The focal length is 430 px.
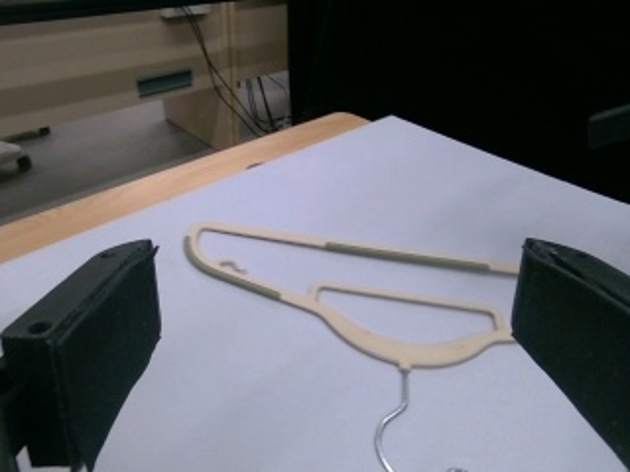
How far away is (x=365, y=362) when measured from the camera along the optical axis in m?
0.308

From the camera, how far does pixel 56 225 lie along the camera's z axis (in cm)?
44.3

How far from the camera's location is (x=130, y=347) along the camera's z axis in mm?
81

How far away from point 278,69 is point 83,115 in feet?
2.641

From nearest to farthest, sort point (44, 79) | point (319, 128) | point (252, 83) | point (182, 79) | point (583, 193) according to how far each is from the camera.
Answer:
point (583, 193) → point (319, 128) → point (44, 79) → point (182, 79) → point (252, 83)

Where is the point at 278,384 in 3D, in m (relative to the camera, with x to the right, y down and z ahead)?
(-0.025, 0.101, 0.288)

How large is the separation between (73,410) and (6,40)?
1.422 metres

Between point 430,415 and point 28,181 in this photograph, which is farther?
point 28,181

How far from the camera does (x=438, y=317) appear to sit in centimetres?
34.7

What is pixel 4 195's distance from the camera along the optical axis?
4.935 feet

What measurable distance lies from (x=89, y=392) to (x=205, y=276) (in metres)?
0.308

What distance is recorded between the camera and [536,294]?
0.089 metres

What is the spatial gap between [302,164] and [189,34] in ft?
3.851

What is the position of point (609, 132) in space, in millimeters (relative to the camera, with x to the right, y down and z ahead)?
(224, -79, 336)

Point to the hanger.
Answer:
[347,248]

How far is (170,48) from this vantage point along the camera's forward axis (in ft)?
4.685

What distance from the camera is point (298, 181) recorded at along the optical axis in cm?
50.5

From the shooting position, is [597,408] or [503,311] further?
[503,311]
